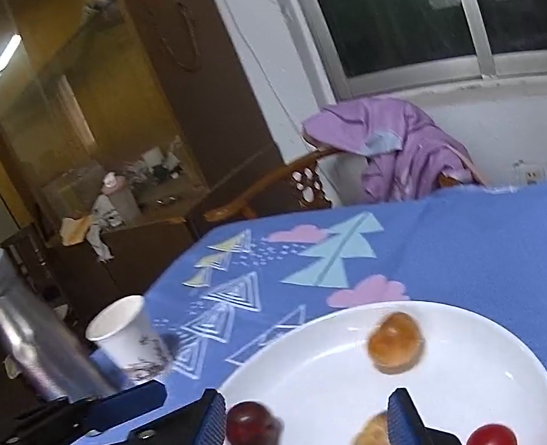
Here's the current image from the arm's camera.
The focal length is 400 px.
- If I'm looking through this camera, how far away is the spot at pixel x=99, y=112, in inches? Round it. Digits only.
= 52
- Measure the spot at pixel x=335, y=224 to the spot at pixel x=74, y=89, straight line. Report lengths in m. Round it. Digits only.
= 1.25
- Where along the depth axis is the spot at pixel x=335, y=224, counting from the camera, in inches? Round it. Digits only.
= 21
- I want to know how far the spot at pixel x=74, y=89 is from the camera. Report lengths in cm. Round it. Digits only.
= 131
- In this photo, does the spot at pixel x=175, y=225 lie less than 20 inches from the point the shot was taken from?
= No.
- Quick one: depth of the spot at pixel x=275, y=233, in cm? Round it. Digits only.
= 59
